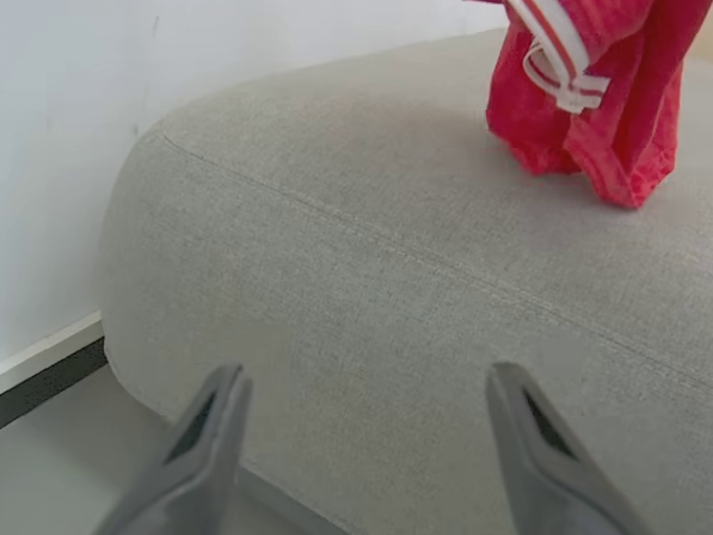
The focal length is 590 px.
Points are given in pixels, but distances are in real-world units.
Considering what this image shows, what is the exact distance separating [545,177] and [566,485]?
1.088ft

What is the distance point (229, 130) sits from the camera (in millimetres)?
408

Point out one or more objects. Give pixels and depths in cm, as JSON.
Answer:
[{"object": "clothing", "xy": [590, 37], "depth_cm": 26.9}, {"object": "seat", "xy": [497, 334], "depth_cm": 31.5}]

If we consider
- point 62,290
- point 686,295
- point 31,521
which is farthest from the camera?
point 62,290

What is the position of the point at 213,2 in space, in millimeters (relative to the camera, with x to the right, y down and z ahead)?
(-141, -258, 598)

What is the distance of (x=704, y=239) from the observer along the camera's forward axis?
1.163 feet

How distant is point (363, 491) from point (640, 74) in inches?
11.73

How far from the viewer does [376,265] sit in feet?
1.127

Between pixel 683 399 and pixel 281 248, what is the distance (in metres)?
0.238

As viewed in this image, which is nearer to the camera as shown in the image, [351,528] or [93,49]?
[351,528]

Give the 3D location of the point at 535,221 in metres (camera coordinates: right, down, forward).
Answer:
(0.106, -0.026, 0.349)

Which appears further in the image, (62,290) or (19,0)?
(62,290)

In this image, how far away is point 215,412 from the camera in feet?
0.296

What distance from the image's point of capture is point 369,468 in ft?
1.198

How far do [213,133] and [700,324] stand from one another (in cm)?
32.3

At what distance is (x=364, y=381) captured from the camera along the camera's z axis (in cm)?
34.6

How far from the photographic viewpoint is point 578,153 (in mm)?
347

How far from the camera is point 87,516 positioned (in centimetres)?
48.5
